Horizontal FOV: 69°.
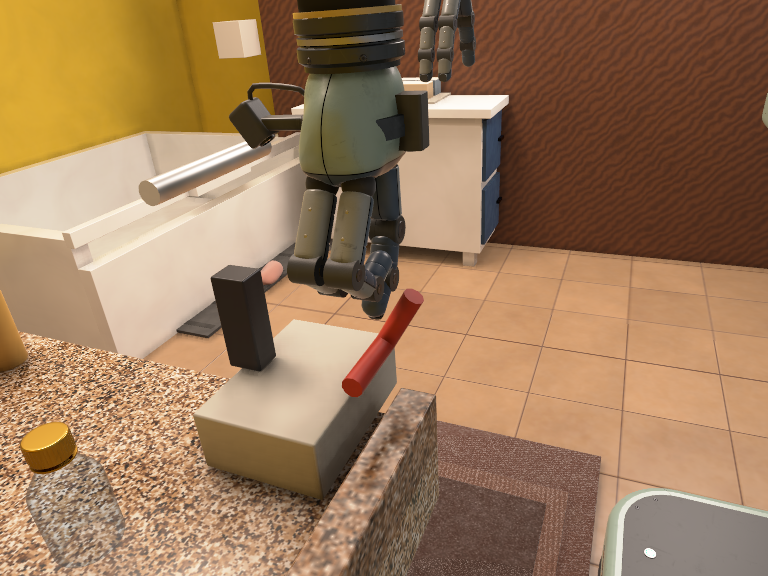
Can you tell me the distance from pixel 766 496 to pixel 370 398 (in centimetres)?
151.8

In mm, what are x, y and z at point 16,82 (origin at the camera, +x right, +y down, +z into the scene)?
(-1958, -1095, 2980)

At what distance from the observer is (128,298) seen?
7.077ft

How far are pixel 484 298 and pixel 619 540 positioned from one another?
4.932ft

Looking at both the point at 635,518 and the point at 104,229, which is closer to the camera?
the point at 635,518

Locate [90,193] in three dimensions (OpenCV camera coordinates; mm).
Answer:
(-1764, -568, 3363)

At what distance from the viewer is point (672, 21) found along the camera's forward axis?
2.321 metres

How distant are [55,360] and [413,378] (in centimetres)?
154.6

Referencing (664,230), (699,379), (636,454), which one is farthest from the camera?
(664,230)

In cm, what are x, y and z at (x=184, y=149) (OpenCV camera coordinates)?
(-129.2, -89.7, 362.2)

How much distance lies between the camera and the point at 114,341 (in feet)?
6.957

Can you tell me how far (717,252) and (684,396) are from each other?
1130 mm

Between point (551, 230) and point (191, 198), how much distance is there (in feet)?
7.681

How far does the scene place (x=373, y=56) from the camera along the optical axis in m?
0.287

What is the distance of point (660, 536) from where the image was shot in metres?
1.090

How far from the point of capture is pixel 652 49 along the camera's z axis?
2391 mm

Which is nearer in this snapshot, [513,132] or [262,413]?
[262,413]

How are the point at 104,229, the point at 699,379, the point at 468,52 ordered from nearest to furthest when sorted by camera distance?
the point at 468,52
the point at 699,379
the point at 104,229

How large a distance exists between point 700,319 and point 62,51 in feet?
11.715

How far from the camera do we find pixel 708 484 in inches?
59.75

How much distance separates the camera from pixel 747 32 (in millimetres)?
2241

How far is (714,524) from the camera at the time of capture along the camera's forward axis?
110.6cm
